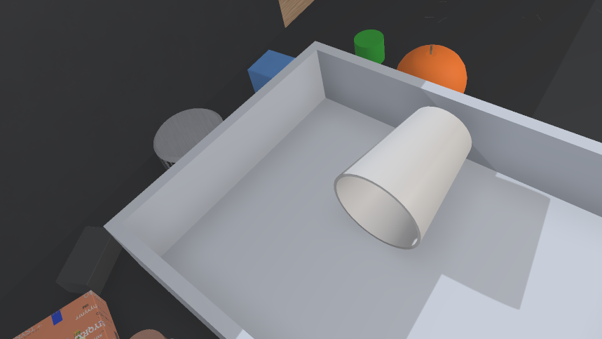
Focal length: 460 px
Tell me the distance from the viewpoint to the spot at pixel (293,325).
Options: 191 mm | 393 mm | 809 mm
393 mm
I want to know how far the cup seen at (405,175) is from the camera.
Options: 367 mm | 674 mm
367 mm
how far past the spot at pixel (351,114) is the spot at pixel (51,238), depth-wise
Options: 263 mm | 141 mm
263 mm
The spot at pixel (537,59) is less than 1000 mm from camera, true?
Options: No | Yes
Yes
What's the 3D distance the spot at pixel (471,243) to the cylinder seen at (370,45)?
Options: 156 mm | 510 mm | 282 mm
282 mm
Along the viewing direction, how far away is the spot at pixel (227,195)?
Options: 908 mm | 273 mm | 498 mm
498 mm
